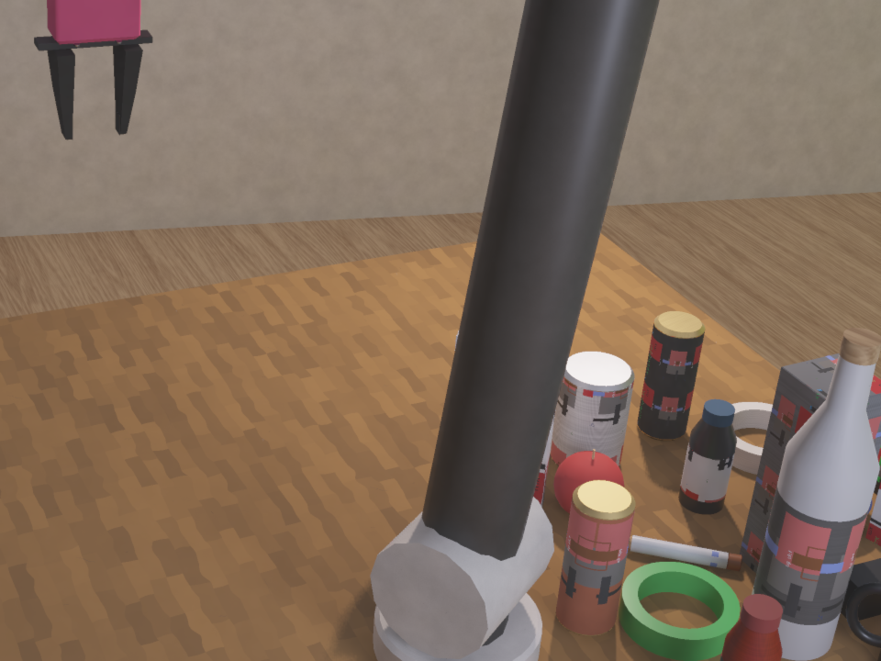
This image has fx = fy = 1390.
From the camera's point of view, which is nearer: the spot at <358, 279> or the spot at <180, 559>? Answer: The spot at <180, 559>
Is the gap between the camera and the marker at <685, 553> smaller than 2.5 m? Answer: Yes
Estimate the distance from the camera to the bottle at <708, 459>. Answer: 1.34 m
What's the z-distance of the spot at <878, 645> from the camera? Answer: 1.19 m
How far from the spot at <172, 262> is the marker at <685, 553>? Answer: 2.55 m
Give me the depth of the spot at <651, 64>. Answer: 3.96 m
